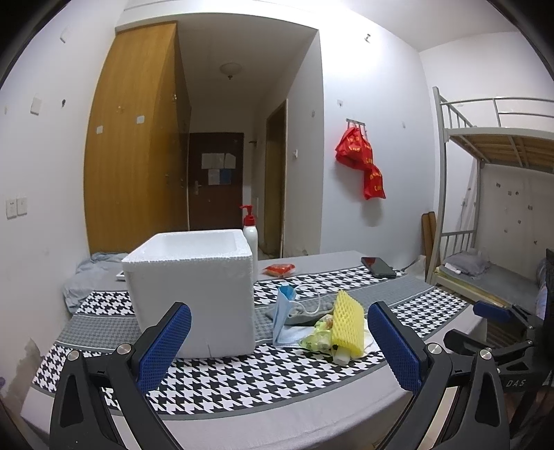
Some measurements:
Q1. How much distance separates the camera from point [116, 118] in m?
A1. 1.018

Q2. From this vantage point, how far off is point [392, 101] in m?
A2. 1.559

Q3. How far away from the viewer does point [400, 316] sit in m?
A3. 0.376

Q4. From the camera's point of view, which is nearer: point [140, 93] or point [255, 166]?
A4. point [140, 93]

Q5. what is distance between point [400, 316] and point [116, 118]
(Unit: m)
A5. 1.897

Q6. How far off is point [297, 291] from whoever took this picture in m?
A6. 0.504

Q7. i need the depth for point [125, 181]
(Unit: m)
A7. 1.179

Q8. How far apart are point [297, 291] and point [140, 93] in real space, point to point in m?
A8. 1.684

